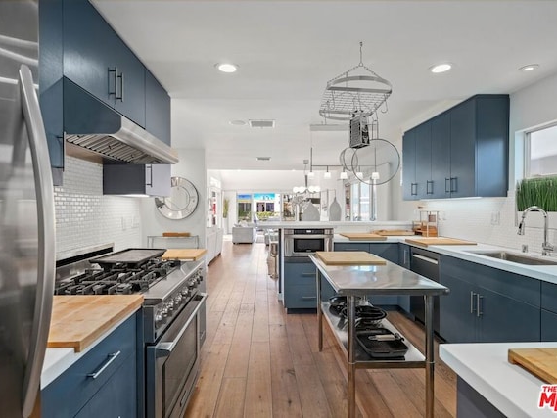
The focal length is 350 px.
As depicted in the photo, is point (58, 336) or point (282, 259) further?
point (282, 259)

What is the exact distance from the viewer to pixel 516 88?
10.3 feet

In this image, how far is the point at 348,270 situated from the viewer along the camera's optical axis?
2294mm

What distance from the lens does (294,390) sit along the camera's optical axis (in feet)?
8.20

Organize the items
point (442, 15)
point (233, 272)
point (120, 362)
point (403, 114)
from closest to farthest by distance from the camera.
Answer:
point (120, 362) → point (442, 15) → point (403, 114) → point (233, 272)

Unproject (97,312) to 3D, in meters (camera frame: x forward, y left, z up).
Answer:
(1.31, 0.68, -0.39)

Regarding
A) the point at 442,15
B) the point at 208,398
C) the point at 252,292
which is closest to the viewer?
the point at 442,15

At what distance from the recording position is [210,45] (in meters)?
2.23

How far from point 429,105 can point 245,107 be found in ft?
6.87

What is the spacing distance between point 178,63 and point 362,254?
79.6 inches

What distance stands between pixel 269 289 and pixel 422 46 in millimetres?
4133

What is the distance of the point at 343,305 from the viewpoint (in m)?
2.79

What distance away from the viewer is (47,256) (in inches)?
29.0

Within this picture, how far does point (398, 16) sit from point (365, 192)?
6.95 meters

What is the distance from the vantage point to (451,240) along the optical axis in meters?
3.79

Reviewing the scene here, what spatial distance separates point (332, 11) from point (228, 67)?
3.17 ft

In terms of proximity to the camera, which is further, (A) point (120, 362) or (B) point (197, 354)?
(B) point (197, 354)

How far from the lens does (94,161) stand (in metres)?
2.56

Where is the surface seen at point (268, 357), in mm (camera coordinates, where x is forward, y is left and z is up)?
(3020, 85, -1284)

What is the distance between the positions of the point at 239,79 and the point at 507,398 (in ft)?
8.76

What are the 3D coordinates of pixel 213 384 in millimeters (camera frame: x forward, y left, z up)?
(2568, 476, -1289)

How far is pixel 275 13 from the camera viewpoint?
1861 mm

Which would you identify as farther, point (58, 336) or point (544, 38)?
point (544, 38)
